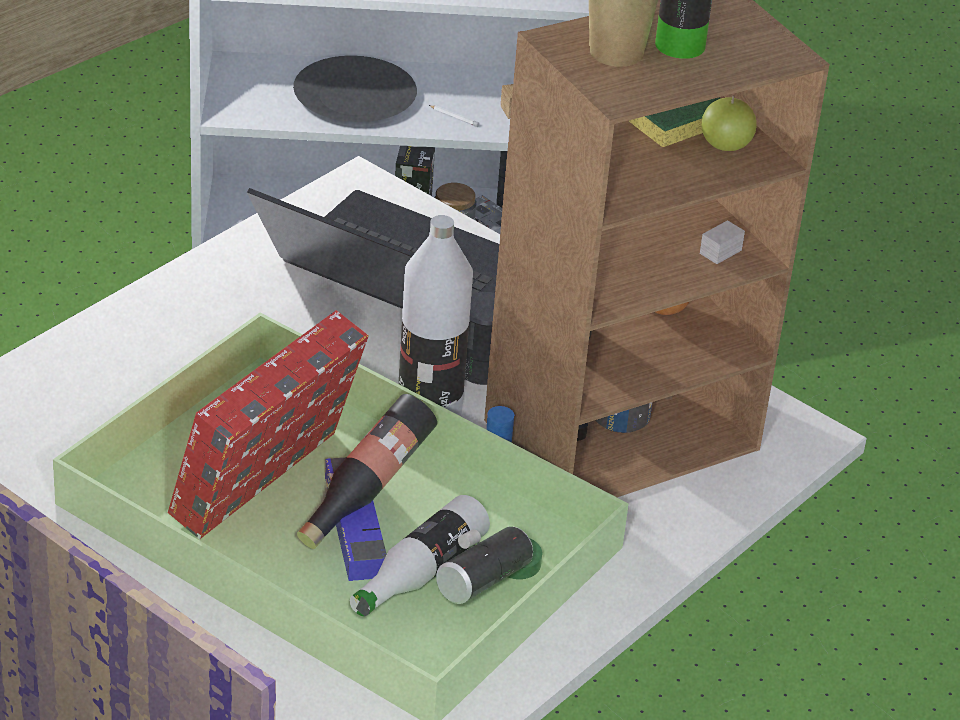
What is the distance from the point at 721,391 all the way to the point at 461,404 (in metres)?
0.354

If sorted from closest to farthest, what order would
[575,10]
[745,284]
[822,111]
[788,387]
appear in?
[745,284]
[575,10]
[788,387]
[822,111]

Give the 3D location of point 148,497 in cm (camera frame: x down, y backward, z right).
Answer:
(17.5, -309.6, -42.2)

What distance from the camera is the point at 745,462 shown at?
3232 mm

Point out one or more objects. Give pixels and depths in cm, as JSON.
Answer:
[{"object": "block", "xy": [722, 242], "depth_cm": 304.4}]

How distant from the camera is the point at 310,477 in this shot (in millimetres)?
3147

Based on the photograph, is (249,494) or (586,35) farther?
(249,494)

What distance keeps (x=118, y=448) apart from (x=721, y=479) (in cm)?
78.8

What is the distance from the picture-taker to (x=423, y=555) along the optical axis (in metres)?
2.951

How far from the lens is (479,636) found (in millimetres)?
2940

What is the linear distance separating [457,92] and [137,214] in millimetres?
951

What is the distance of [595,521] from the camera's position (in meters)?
3.083

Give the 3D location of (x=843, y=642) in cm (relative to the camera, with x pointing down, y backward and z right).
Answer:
(50.3, -432.9, 64.7)

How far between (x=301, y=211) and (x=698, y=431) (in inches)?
24.29

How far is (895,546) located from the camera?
4.538 m

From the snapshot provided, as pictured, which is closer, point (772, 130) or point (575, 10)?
point (772, 130)

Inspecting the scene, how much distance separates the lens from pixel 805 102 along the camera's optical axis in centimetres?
293.3

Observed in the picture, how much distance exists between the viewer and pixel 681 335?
3.184 m
